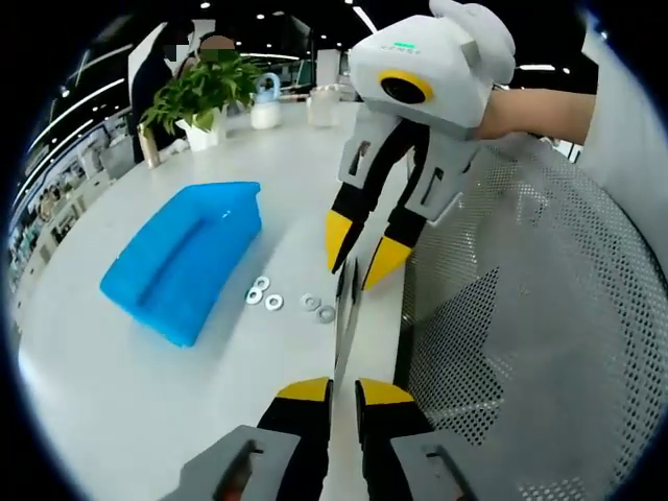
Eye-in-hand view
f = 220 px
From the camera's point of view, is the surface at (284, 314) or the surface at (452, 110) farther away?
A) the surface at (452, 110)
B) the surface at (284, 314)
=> B
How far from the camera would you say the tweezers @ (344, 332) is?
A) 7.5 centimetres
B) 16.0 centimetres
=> B
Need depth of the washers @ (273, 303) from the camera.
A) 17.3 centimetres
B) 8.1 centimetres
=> A
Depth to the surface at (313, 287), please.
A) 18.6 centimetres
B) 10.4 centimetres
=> A
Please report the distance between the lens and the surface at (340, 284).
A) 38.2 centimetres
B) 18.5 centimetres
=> B
